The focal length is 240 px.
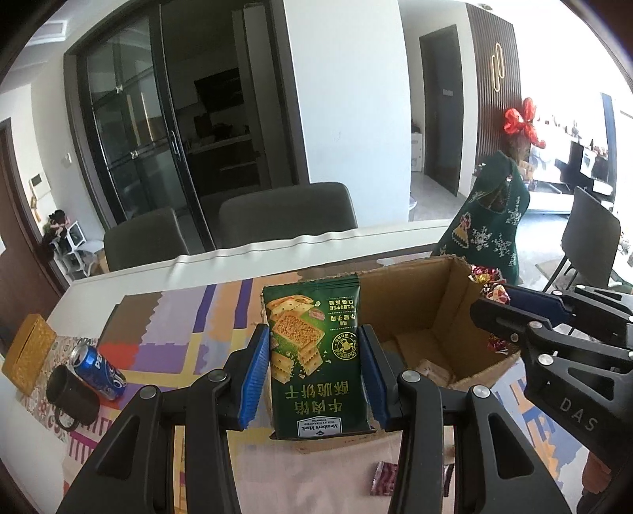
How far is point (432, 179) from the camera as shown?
295.3cm

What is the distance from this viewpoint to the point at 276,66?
2.982 ft

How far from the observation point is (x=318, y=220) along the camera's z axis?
633 mm

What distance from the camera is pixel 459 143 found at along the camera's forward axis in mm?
2334

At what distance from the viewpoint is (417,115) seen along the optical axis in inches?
107.71

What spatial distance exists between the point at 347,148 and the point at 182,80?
2.95 meters

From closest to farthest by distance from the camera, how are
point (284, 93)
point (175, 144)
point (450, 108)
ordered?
point (284, 93)
point (175, 144)
point (450, 108)

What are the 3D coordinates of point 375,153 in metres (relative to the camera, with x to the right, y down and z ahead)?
(0.338, -0.628, 1.190)

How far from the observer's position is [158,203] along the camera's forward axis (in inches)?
54.28

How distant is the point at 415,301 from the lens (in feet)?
0.95

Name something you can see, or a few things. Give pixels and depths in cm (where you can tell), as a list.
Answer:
- yellow box (28, 356)
- Pepsi can (97, 366)
- dark mug (71, 394)
- open cardboard box (455, 301): 27.0 cm
- green cracker packet (317, 348): 10.5 cm

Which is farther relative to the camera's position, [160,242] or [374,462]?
[160,242]

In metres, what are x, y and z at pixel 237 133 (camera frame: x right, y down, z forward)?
(-1.033, -1.853, 2.842)

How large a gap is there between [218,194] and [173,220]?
2.66 metres

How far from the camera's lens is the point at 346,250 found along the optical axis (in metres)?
0.55

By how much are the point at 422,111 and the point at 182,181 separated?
311.2 cm

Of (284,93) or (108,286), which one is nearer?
(108,286)

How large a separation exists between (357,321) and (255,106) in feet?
4.95
